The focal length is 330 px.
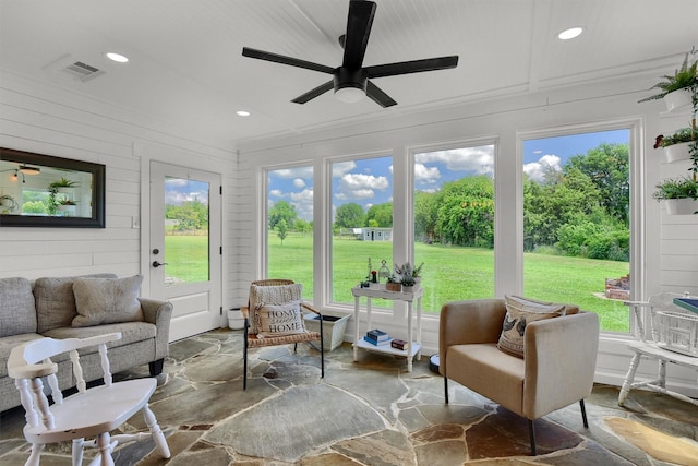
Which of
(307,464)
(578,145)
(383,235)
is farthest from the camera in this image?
(383,235)

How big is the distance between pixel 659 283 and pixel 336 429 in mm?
2764

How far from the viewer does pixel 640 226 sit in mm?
2766

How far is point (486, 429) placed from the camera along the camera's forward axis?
7.13 feet

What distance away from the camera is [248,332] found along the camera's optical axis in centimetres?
290

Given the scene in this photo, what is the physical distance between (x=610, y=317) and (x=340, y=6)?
10.8 feet

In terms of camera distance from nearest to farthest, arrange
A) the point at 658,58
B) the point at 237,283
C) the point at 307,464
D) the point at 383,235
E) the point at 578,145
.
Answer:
the point at 307,464 < the point at 658,58 < the point at 578,145 < the point at 383,235 < the point at 237,283

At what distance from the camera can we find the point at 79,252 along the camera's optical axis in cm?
310

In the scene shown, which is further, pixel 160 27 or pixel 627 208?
pixel 627 208

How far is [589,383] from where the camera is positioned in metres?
2.15

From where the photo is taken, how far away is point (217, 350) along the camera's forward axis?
11.8 feet

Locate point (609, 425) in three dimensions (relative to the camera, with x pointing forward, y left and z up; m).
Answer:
(2.20, -1.72, -1.27)

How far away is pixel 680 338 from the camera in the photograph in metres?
2.56

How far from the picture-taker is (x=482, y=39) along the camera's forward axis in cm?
223

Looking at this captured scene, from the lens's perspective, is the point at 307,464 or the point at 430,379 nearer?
the point at 307,464

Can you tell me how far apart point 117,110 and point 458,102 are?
3.43 meters

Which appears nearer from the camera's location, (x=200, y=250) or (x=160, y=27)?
(x=160, y=27)

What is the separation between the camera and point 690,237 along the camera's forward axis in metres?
2.59

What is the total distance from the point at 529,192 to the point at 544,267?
2.40ft

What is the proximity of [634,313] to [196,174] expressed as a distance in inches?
188

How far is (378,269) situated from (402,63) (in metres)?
2.46

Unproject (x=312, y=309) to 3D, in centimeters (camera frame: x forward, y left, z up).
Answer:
(309, 34, -71)

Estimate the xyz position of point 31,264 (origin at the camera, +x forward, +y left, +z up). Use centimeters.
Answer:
(281, 267, -27)
